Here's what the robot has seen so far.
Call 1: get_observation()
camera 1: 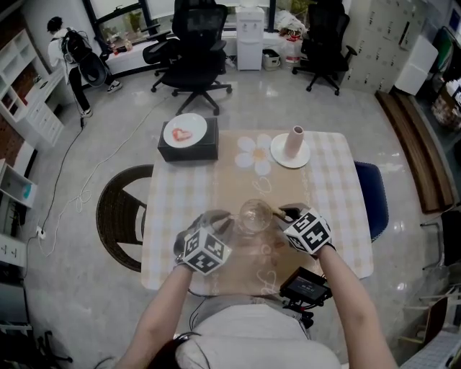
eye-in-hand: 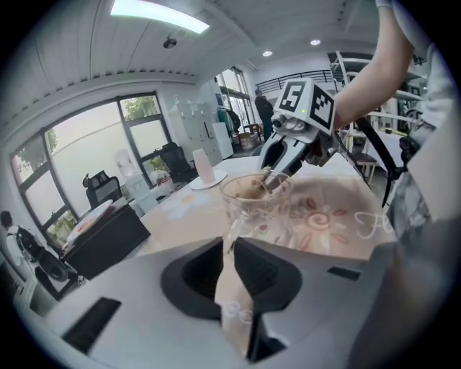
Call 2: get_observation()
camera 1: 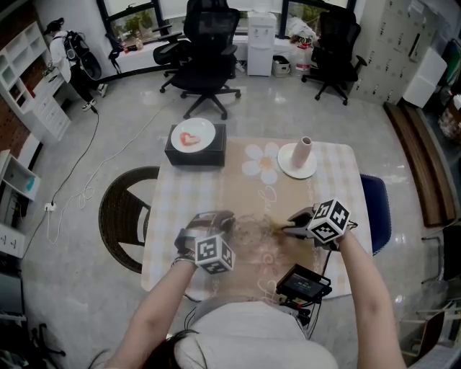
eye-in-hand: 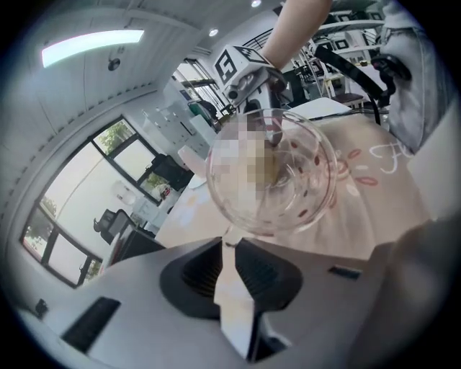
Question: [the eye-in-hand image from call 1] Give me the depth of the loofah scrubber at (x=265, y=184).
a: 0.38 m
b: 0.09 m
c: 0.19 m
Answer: c

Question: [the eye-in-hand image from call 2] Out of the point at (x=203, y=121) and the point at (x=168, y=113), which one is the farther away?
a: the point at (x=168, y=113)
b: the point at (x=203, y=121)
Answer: b

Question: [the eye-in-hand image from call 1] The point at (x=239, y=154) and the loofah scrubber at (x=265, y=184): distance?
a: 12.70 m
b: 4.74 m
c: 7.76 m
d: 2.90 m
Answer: d

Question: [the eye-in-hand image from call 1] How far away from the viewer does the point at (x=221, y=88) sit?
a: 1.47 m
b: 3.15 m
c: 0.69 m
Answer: b

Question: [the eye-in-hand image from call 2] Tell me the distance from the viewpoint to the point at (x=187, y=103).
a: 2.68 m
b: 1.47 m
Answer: a

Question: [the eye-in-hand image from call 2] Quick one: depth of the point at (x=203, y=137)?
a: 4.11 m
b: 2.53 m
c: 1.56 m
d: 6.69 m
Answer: b

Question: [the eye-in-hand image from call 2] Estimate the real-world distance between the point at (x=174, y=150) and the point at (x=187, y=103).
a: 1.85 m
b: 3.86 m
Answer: a

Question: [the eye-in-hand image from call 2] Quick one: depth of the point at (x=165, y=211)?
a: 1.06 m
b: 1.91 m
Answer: b

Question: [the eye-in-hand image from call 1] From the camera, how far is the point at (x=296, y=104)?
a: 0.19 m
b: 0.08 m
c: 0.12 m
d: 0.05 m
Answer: c

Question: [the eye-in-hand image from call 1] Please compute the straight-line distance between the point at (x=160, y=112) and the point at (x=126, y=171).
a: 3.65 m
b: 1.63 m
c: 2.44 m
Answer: b

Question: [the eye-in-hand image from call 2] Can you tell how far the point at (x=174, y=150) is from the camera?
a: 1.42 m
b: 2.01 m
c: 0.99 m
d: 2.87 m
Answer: b

